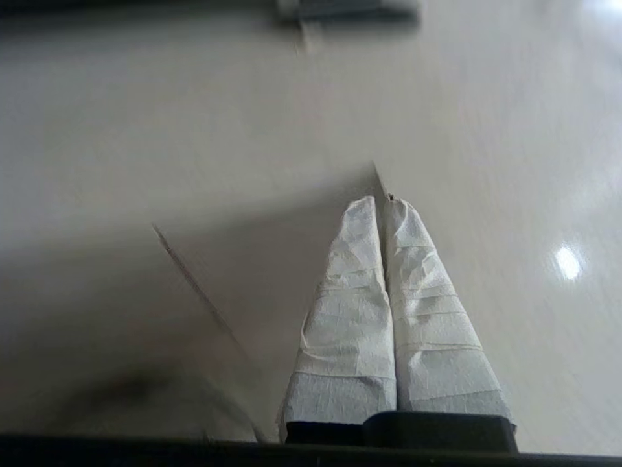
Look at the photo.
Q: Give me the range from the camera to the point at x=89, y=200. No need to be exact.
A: 37 cm
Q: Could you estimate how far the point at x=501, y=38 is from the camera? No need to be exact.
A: 46 cm
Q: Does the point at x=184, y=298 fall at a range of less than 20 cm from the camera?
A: no
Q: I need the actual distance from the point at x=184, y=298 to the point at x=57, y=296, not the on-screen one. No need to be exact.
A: 10 cm
